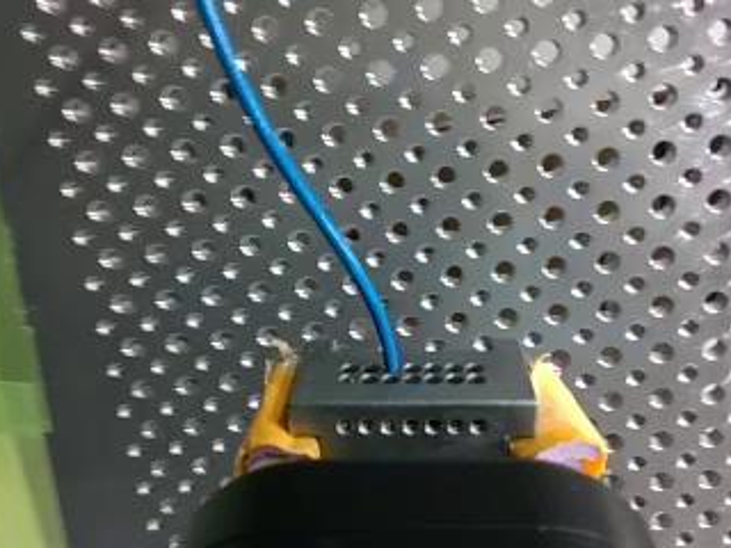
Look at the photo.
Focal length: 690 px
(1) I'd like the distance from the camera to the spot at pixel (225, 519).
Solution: 3.5 in
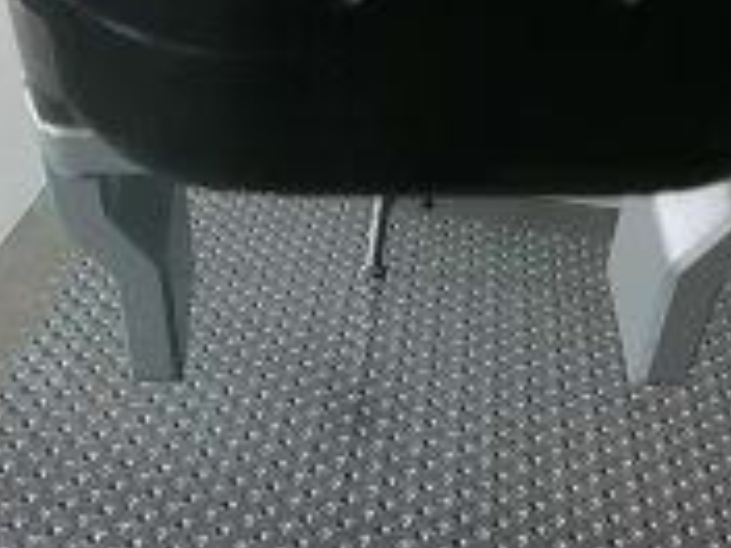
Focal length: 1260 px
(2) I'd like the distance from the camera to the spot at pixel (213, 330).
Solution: 31.0 in
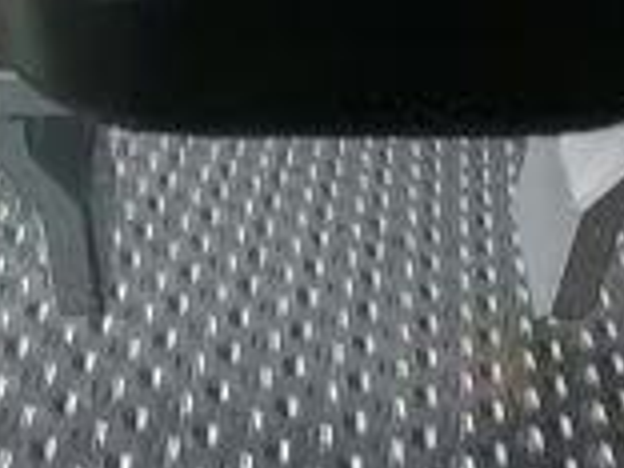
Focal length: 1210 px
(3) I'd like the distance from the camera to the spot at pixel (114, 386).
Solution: 13.5 in
